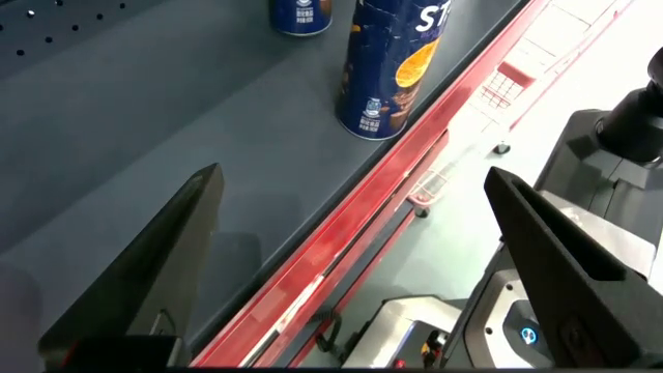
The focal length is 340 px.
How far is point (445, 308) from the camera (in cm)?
98.0
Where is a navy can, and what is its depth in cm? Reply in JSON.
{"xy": [397, 25], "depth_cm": 22.3}
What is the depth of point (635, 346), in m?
0.068
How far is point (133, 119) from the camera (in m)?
0.293
